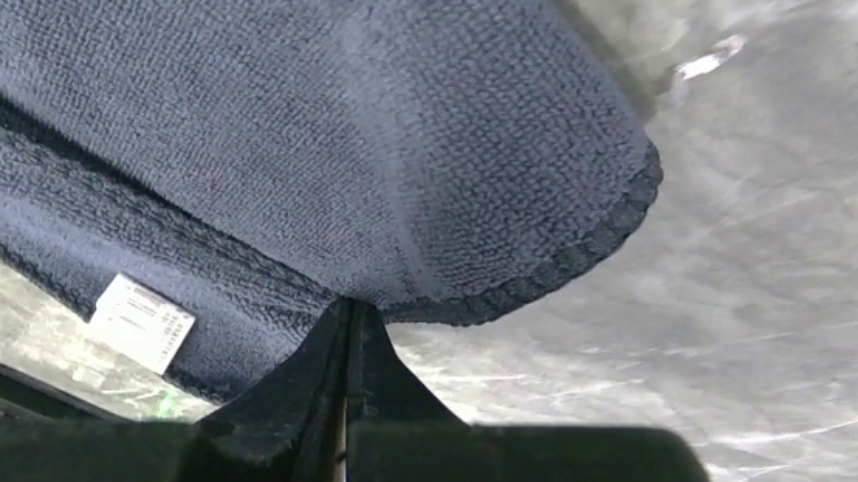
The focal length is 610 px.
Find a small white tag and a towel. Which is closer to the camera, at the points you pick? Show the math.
Small white tag: pixel (143, 320), depth ≈ 16.8 cm
Towel: pixel (254, 72), depth ≈ 10.2 cm
Depths: 10.2 < 16.8
Answer: towel
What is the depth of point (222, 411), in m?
0.082
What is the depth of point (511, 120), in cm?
9.2
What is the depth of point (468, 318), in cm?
13.2
